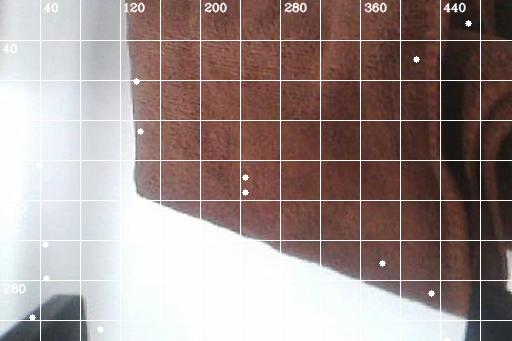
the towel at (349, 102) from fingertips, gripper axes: Right by 2.2 centimeters, then up by 2.7 centimeters, then forward by 6.5 centimeters.
